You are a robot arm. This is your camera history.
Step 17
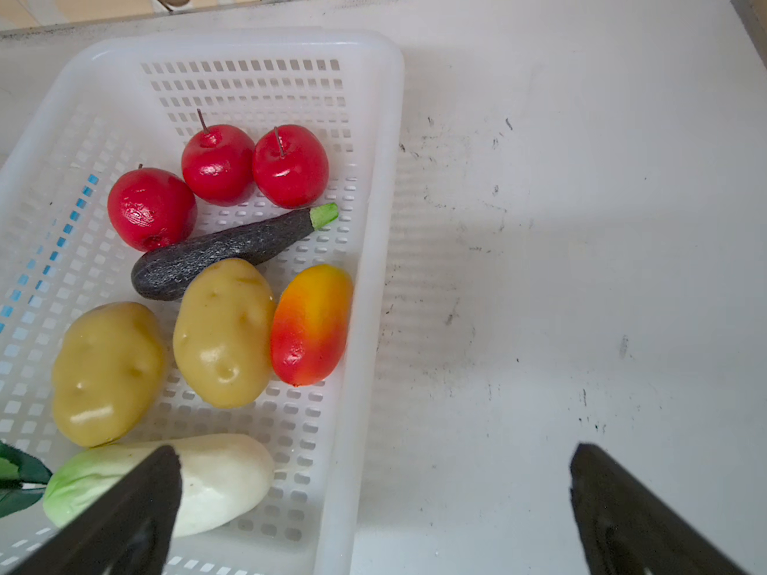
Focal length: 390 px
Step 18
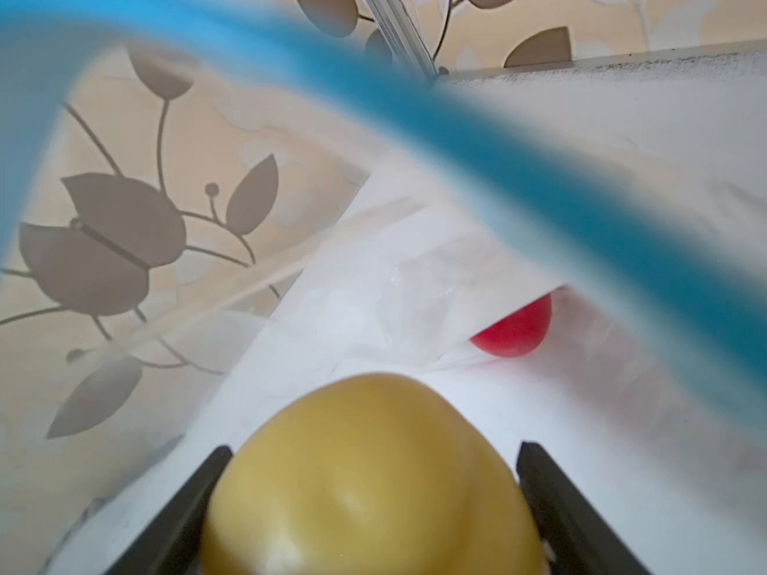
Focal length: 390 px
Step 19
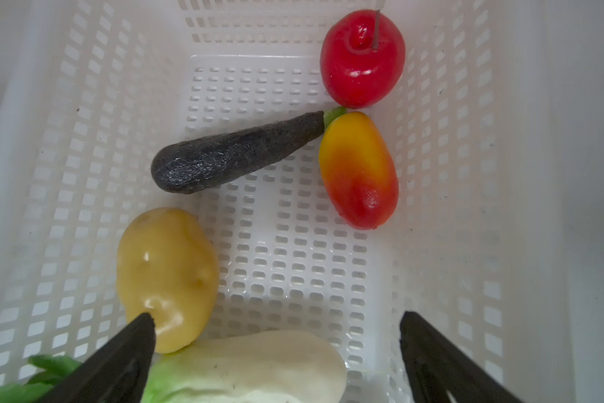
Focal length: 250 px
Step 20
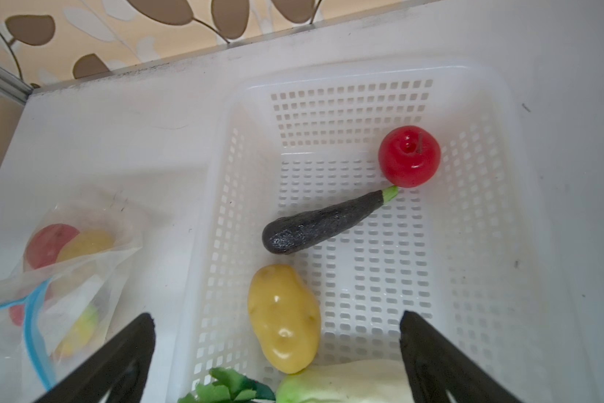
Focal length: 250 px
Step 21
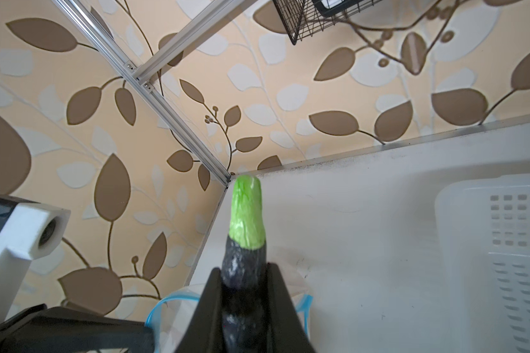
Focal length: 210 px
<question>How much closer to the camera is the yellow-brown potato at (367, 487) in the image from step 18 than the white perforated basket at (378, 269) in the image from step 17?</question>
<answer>13.8cm.</answer>
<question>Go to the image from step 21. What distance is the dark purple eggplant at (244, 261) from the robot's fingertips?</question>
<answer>~1.9cm.</answer>
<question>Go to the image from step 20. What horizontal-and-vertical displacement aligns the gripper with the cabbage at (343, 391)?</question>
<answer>5.5cm right / 14.5cm down.</answer>
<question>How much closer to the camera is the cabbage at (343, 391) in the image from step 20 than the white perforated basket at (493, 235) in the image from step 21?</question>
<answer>6.8cm.</answer>
